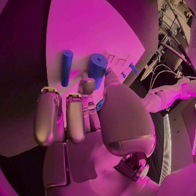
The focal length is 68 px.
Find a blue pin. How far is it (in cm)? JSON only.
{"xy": [66, 67], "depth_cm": 8.9}
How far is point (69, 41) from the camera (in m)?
0.081
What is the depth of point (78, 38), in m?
0.086
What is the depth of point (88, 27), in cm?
8.3
